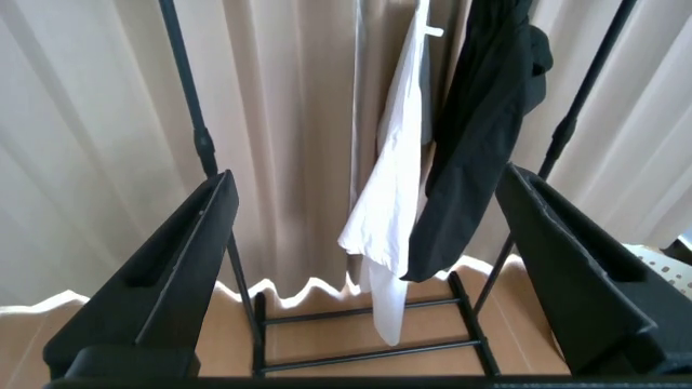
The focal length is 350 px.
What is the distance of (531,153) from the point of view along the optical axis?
1.06 metres

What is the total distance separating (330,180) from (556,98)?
643 mm

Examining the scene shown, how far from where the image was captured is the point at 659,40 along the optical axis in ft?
2.70

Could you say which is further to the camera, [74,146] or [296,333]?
[296,333]

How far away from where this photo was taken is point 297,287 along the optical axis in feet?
4.34

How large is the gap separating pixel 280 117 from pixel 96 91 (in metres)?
0.39

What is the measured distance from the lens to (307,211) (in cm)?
106.8

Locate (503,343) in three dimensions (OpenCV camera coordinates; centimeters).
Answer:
(54.0, 51.3, 119.5)

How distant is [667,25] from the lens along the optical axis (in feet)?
2.62

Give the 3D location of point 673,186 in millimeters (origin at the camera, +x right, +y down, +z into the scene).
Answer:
(1144, -22, 1225)

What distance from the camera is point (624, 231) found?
1382 mm

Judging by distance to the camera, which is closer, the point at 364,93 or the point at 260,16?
the point at 260,16

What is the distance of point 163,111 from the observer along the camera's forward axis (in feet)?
2.59

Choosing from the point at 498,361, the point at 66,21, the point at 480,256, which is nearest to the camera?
the point at 66,21

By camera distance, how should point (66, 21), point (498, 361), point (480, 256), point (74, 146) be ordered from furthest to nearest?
point (480, 256) > point (498, 361) > point (74, 146) > point (66, 21)

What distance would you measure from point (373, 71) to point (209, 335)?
3.355ft

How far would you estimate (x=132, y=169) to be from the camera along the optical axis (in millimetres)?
896

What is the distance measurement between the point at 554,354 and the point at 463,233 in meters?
0.90

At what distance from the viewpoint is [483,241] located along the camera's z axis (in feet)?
4.47

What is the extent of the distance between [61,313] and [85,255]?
304mm

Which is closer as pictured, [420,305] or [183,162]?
[183,162]

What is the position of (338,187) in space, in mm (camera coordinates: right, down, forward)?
(-17, -16, 1003)

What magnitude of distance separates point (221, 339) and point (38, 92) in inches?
34.46
